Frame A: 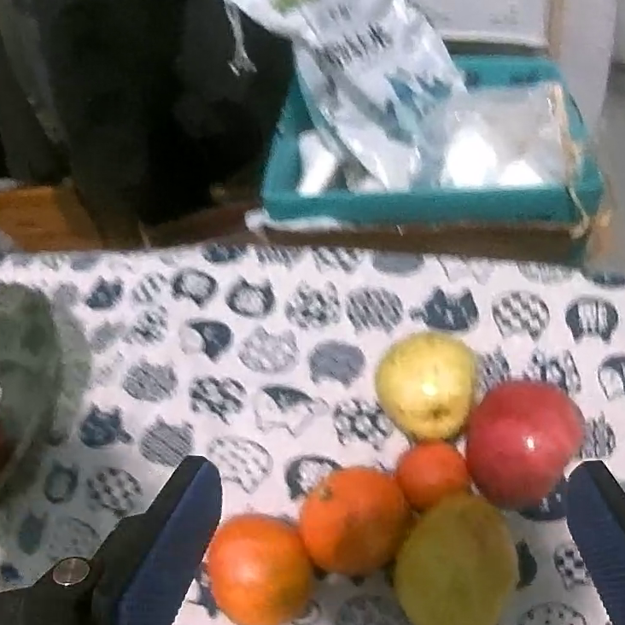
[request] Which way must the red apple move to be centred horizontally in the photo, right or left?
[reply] Left.
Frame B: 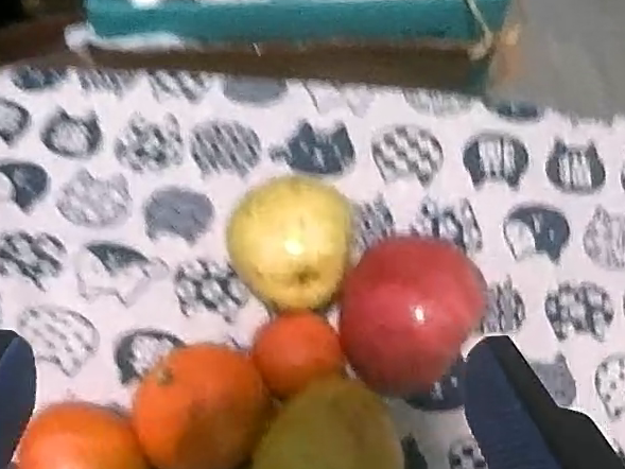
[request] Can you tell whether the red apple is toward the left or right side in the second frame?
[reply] Right.
